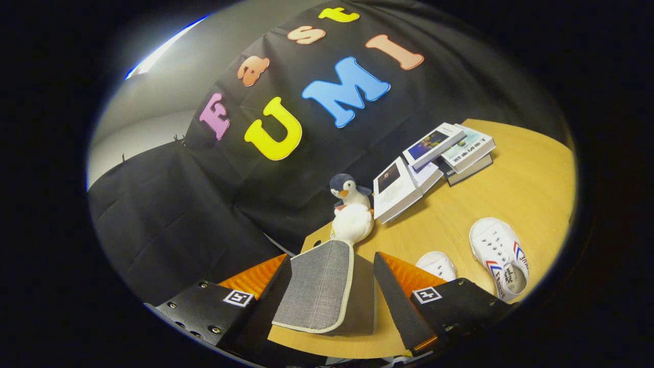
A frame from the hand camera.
The camera sees the storage box at (363, 296) at a depth of 28 cm.
distance from the toy penguin at (355, 197) to the point at (368, 272) is roughly 33 cm
The depth of the toy penguin at (355, 197) is 63 cm.
The distance from the camera to the point at (350, 166) exceeds that to the point at (368, 272) by 46 cm.
From where the picture was taken, the point at (365, 246) is about 52 cm away.
